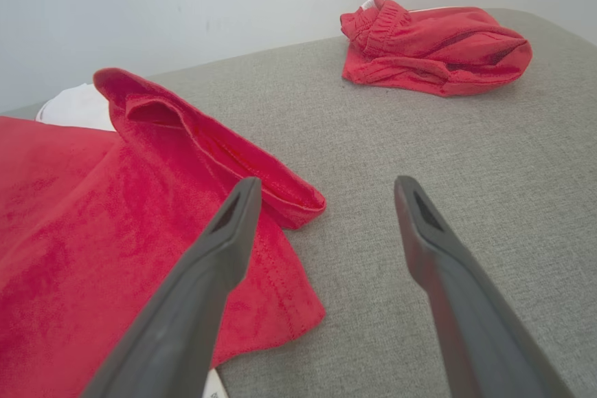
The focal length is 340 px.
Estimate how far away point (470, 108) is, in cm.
25.0
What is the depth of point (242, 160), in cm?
18.3
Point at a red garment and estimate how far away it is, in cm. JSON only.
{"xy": [441, 51], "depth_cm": 26.1}
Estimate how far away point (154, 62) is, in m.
0.538
